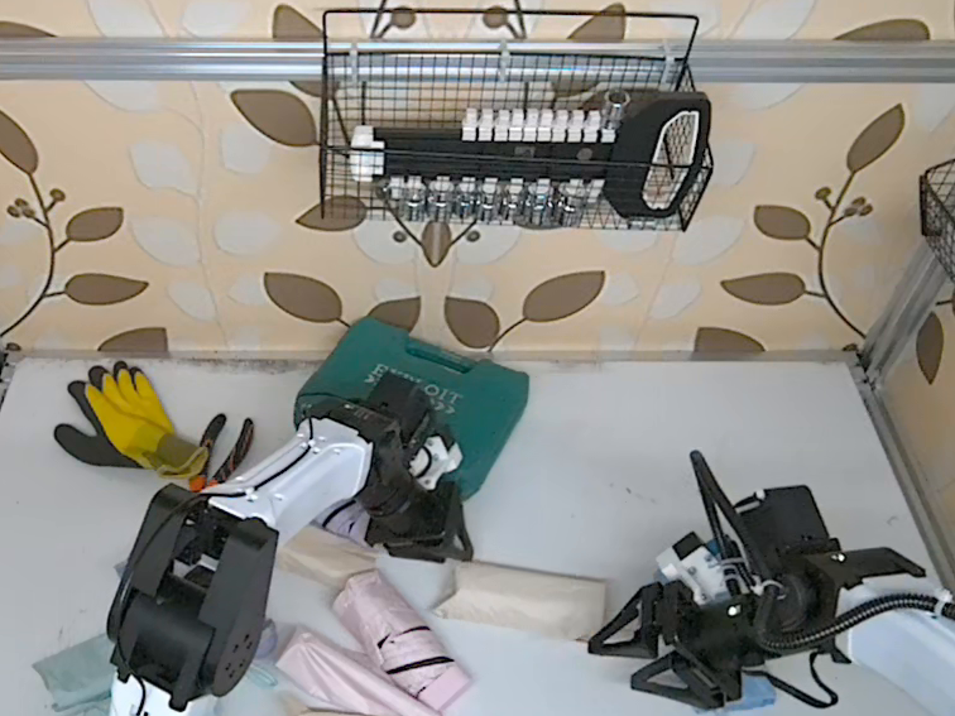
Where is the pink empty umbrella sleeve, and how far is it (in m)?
(326, 678), 0.907 m
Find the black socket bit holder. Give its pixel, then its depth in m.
(653, 153), 0.853 m
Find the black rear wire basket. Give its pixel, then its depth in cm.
(466, 119), 82.3 cm
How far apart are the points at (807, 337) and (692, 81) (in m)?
0.490
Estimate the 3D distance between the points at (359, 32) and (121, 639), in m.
0.637
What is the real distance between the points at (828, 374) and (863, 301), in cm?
10.2
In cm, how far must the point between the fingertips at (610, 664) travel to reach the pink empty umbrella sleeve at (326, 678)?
27.1
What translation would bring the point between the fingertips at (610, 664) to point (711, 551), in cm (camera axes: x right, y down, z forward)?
8.9, -10.7, -1.3
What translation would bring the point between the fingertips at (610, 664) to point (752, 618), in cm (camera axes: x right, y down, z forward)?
8.8, -6.2, -10.5
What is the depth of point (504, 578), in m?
0.977
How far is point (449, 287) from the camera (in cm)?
118.6
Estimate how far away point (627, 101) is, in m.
0.810
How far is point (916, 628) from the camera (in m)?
0.574
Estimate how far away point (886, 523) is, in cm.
107.0
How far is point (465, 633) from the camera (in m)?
0.976
